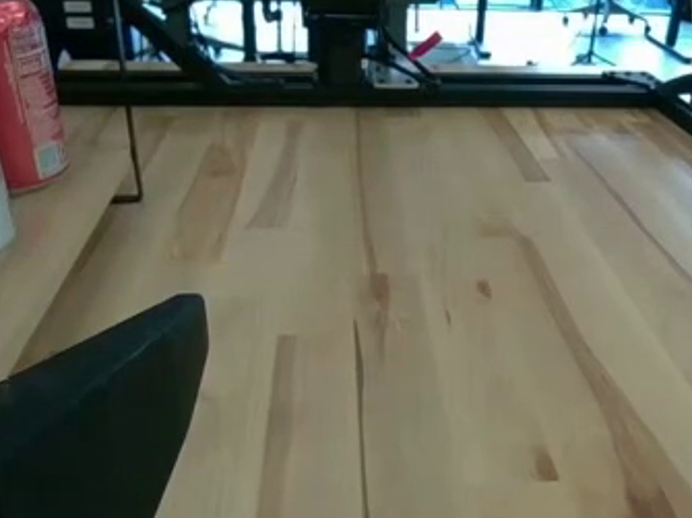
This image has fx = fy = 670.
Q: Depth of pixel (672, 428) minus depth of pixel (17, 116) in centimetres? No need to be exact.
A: -8
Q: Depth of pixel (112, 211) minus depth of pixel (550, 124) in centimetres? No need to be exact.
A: -18
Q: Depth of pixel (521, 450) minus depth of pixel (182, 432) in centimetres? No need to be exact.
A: 21
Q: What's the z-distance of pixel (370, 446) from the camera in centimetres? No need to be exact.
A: 32
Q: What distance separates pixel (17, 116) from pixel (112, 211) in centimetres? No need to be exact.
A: 13
